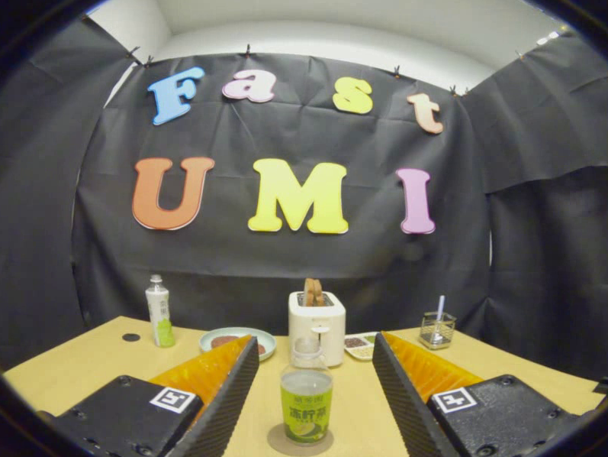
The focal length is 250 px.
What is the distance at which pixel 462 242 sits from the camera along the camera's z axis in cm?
91.1

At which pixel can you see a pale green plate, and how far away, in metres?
(267, 345), 0.581 metres

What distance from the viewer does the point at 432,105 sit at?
3.311 feet

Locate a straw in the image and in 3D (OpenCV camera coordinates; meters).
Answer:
(441, 306), at (0.407, 0.262, 0.616)

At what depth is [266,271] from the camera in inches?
30.82

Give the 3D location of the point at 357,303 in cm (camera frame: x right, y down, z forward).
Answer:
(18.6, 30.4, 81.7)

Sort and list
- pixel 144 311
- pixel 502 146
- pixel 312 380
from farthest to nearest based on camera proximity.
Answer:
pixel 502 146, pixel 144 311, pixel 312 380

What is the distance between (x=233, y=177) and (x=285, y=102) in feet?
1.429

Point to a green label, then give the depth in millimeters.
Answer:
[306,400], 205 millimeters

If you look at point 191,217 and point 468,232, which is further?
point 468,232

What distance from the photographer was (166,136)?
30.92 inches

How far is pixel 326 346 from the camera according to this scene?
473 millimetres

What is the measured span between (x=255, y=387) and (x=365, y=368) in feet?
0.836

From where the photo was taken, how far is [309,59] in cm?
95.3

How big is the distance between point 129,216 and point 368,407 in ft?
3.029

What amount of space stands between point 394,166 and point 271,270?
662 mm

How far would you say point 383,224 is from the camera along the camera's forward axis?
867 mm

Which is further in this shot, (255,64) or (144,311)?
(255,64)

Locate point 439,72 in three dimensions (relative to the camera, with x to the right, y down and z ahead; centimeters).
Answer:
(83.6, -118.4, 107.7)

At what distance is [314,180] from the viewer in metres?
0.867

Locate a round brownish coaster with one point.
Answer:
(300,442)
